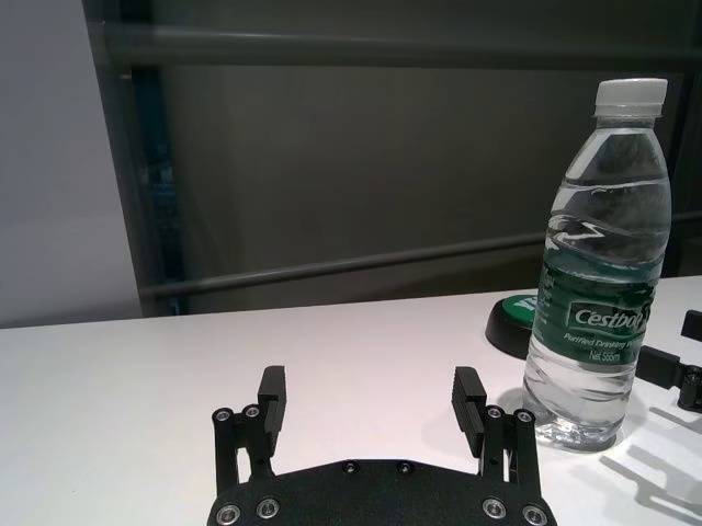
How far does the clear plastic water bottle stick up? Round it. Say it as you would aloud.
twenty-two centimetres
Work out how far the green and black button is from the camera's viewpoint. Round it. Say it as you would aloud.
thirty-nine centimetres
